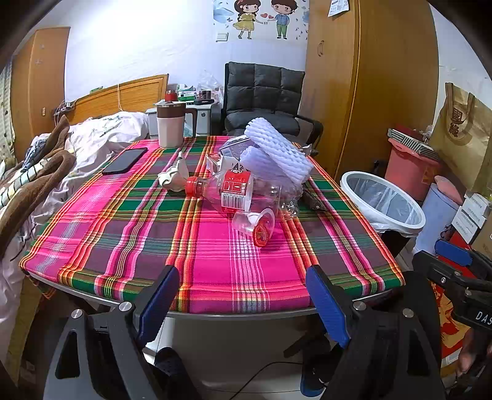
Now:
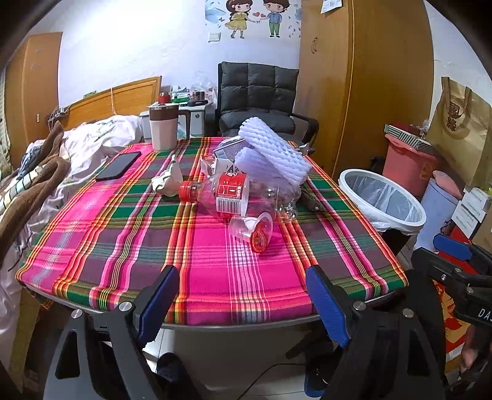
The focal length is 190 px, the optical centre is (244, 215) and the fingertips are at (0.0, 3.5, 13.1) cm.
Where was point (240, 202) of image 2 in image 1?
[244, 198]
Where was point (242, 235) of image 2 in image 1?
[245, 230]
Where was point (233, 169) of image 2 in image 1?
[238, 167]
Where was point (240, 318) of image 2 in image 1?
[241, 307]
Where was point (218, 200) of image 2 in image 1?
[223, 196]
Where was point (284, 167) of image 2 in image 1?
[287, 166]
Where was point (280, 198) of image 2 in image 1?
[282, 196]
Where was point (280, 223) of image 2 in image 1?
[282, 220]
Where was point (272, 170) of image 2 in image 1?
[276, 169]
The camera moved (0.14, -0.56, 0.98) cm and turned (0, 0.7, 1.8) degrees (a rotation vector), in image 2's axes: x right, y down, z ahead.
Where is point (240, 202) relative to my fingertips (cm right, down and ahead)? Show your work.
Match in image 1: (244, 198)
Lens distortion: small
Corrected for the turn = (244, 198) rotated by (0, -0.7, -1.8) degrees = (241, 198)
Shift in y = 198 - 202 = -4 px, too small to triangulate
Depth ~ 21.8 cm
Right of the camera = (x - centre x) * depth / focal length = (240 - 244) * 21.8 / 190 = -0.5 cm
Down from the camera = (y - centre y) * depth / focal length = (202 - 215) * 21.8 / 190 = -1.5 cm
From the fingertips = (right, down, depth) - fingertips = (-0.5, -1.5, 21.8) - (0.0, 3.5, 13.1) = (-0.5, -5.0, 8.7) cm
Between the fingers? no
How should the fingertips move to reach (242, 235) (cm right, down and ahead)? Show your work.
Match in image 1: (245, 230)
Lens distortion: small
Corrected for the turn = (245, 230) rotated by (0, -0.7, -1.8) degrees = (243, 230)
Shift in y = 230 - 235 = -5 px, too small to triangulate
Depth ~ 21.9 cm
Right of the camera = (x - centre x) * depth / focal length = (242 - 244) * 21.9 / 190 = -0.2 cm
Down from the camera = (y - centre y) * depth / focal length = (235 - 215) * 21.9 / 190 = 2.3 cm
From the fingertips = (right, down, depth) - fingertips = (-0.2, 2.3, 21.9) - (0.0, 3.5, 13.1) = (-0.2, -1.2, 8.8) cm
Between the fingers? no
